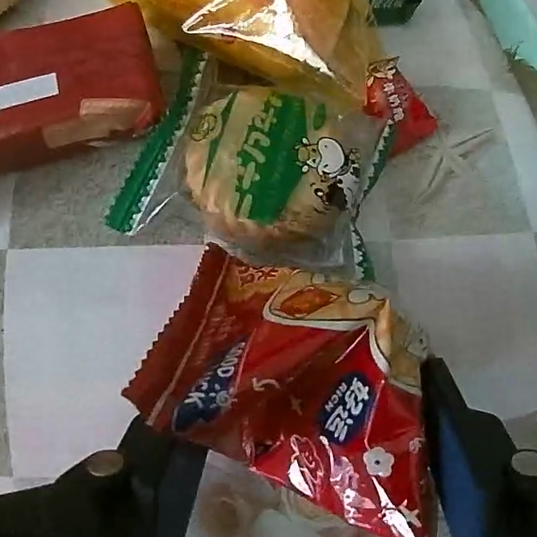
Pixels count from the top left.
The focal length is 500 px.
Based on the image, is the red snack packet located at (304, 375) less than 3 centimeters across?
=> nope
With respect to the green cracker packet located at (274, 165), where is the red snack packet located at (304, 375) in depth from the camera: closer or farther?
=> closer
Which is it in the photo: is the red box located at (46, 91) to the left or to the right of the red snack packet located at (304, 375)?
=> left
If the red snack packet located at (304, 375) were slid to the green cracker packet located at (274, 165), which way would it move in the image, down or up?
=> up
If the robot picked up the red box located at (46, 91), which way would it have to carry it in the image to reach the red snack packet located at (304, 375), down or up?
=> down
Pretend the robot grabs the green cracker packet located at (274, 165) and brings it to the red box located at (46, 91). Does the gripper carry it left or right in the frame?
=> left
